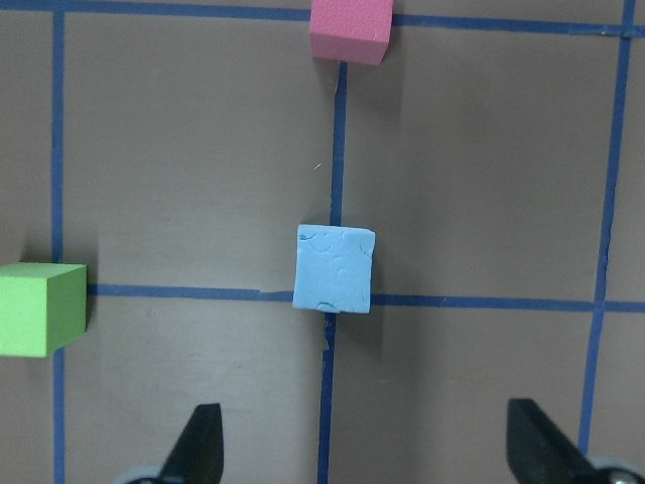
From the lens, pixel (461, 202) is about 41.0 cm away.
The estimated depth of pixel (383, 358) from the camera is 42.2 cm.
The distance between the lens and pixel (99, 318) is 41.3 cm.
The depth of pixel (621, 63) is 40.0 cm.
